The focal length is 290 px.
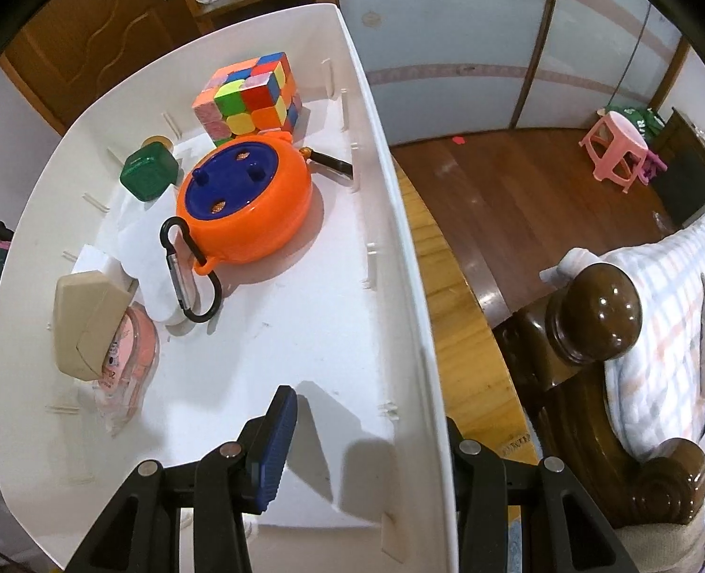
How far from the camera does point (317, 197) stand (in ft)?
0.546

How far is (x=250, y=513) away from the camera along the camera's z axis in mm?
60

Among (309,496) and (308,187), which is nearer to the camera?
(309,496)

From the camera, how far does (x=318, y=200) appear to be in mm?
165

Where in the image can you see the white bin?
(394, 248)

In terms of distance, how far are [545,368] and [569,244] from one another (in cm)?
82.8

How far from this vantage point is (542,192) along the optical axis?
0.948 m

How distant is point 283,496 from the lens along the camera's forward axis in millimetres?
109

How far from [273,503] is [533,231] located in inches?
42.58

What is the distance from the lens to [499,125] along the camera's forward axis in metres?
1.050

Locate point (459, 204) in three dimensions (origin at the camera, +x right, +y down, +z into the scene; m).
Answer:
(0.367, -0.291, 0.939)

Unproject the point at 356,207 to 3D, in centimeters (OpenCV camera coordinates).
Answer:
(0.2, -4.4, 16.0)

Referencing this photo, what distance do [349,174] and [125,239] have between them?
0.501 ft

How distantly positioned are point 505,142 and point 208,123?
4.259 feet

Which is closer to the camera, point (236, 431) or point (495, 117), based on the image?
point (236, 431)

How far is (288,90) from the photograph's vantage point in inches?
6.72

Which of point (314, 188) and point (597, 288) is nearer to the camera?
point (314, 188)

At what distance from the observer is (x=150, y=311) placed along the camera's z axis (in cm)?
13.3

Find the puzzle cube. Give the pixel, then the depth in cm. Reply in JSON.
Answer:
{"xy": [250, 99], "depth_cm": 14.6}
